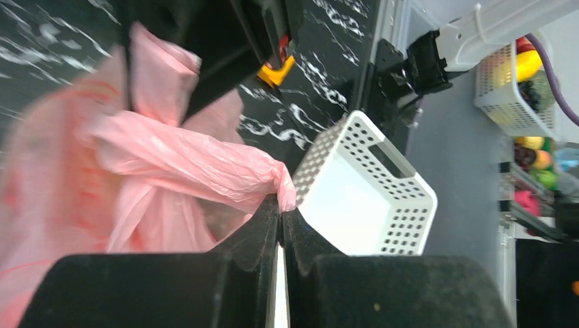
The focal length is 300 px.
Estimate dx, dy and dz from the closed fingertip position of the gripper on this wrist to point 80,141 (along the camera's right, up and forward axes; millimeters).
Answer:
(-201, 43, 142)

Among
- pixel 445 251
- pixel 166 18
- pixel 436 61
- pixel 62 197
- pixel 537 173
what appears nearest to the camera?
pixel 166 18

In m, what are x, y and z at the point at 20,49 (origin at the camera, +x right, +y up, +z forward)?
(-0.257, 0.114, 0.284)

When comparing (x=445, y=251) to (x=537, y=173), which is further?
(x=537, y=173)

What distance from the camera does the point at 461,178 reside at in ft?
2.21

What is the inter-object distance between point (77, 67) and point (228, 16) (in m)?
0.26

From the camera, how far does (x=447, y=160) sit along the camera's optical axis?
65.6cm

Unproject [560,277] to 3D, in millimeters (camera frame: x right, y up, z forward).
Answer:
(725, -290, 764)

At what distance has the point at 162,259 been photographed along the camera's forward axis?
34 mm

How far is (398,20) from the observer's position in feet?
2.10

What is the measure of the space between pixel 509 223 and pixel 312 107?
2.164 ft

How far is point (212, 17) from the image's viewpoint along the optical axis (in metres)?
0.13

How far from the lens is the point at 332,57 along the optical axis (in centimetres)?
51.2

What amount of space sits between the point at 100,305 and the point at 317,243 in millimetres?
63

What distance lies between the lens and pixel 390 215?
0.51 meters

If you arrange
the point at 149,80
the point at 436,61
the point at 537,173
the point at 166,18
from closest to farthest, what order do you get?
the point at 166,18 < the point at 149,80 < the point at 436,61 < the point at 537,173

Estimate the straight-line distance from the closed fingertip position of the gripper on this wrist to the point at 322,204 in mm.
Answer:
305

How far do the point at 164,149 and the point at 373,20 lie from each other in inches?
23.27

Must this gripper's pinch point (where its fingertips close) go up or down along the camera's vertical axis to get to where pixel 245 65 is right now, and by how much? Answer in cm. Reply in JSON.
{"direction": "up", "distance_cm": 7.2}

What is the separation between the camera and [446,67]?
16.99 inches

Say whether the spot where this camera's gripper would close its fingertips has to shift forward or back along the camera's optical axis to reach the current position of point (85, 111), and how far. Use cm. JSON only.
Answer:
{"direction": "forward", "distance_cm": 14.8}

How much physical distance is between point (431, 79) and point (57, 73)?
489 millimetres

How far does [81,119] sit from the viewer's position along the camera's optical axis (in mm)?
296

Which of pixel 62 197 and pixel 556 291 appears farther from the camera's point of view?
pixel 556 291

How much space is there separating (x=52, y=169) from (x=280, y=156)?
0.26 meters

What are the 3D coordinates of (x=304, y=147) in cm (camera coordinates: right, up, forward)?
(3.1, 3.0, 45.0)
